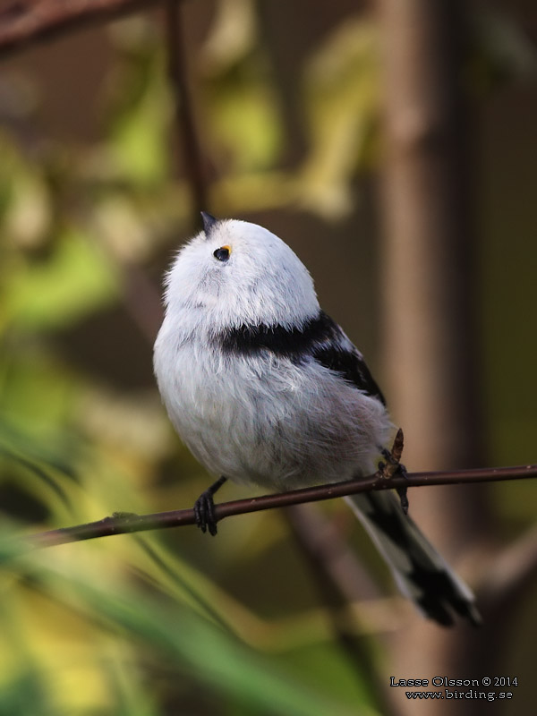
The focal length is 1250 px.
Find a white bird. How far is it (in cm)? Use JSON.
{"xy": [283, 395], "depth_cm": 26.7}
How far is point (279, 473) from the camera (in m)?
0.282
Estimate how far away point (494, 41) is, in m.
0.358
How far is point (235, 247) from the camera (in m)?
0.274
